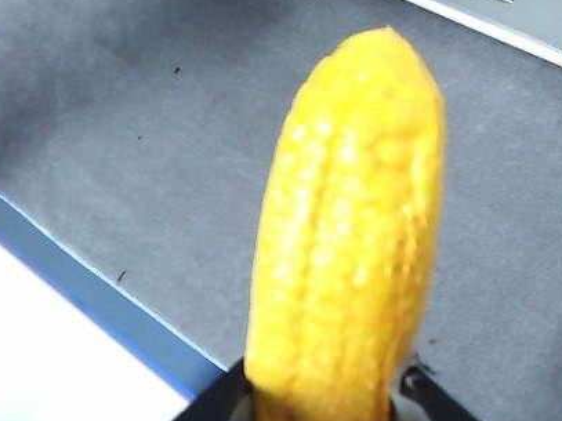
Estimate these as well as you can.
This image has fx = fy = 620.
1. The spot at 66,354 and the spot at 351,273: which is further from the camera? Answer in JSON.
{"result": "spot at 66,354"}
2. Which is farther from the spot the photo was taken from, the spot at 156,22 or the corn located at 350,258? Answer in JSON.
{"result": "spot at 156,22"}
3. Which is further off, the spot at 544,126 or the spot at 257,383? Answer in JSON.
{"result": "spot at 544,126"}
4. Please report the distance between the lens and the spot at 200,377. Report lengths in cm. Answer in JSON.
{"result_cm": 40.7}
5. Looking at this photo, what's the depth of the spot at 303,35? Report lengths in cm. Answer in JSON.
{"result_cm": 45.9}
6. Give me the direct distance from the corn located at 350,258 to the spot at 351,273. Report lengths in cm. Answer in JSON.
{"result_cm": 0.3}
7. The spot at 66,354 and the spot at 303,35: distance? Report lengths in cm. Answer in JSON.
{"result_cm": 27.9}
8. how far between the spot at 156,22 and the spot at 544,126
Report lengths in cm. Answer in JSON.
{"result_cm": 29.8}
